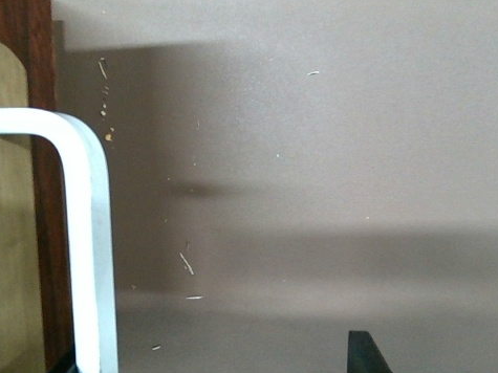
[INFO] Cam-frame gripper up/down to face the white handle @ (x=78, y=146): Up
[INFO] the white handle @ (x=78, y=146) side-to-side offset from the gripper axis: 4.1 cm to the left
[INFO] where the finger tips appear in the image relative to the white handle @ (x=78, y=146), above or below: Below
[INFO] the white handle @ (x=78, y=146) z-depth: 11.8 cm
